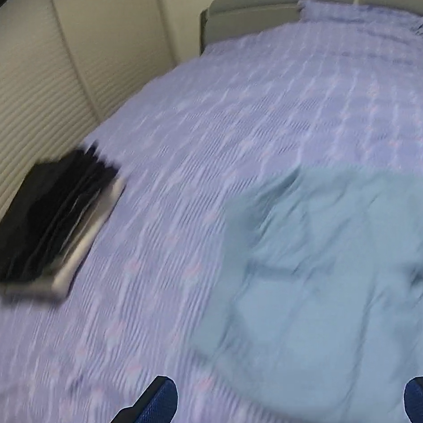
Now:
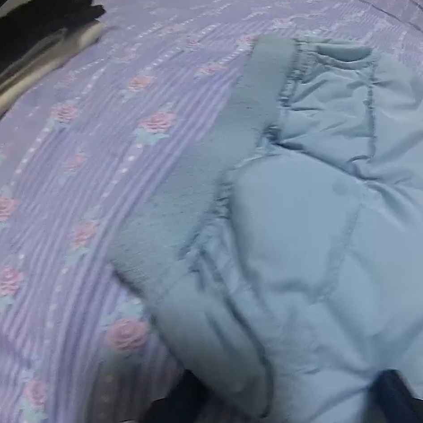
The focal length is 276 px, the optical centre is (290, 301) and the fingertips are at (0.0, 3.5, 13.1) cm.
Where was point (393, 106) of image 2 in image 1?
[323, 208]
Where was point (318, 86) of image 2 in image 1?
[270, 221]
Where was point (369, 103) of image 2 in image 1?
[302, 220]
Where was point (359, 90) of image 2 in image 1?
[296, 211]
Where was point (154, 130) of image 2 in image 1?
[192, 275]
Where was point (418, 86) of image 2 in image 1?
[342, 177]
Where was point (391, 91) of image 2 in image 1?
[319, 196]
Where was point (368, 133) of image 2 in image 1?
[305, 243]
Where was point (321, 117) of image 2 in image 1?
[275, 246]
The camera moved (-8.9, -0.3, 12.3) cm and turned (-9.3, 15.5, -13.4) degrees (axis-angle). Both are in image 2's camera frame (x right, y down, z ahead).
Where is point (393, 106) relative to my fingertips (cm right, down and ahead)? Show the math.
Match in image 1: (323, 208)
Lens distortion: too large to triangulate
Depth by eye ≈ 15.2 cm
Right of the camera ≈ 7.4 cm
Down from the camera ≈ -14.0 cm
From the fingertips = (right, down, depth) - fingertips = (7.4, -14.0, 15.2) - (0.0, 3.5, 13.1) = (7.4, -17.5, 2.1) cm
If I closed now, would that point be between the fingertips? no
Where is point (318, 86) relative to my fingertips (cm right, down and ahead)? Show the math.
Match in image 1: (270, 221)
Lens distortion: too large to triangulate
Depth by eye ≈ 13.9 cm
Right of the camera ≈ 1.8 cm
Down from the camera ≈ -14.0 cm
From the fingertips = (right, down, depth) - fingertips = (1.8, -14.0, 13.9) - (0.0, 3.5, 13.1) = (1.8, -17.5, 0.8) cm
If I closed now, would that point be between the fingertips? no
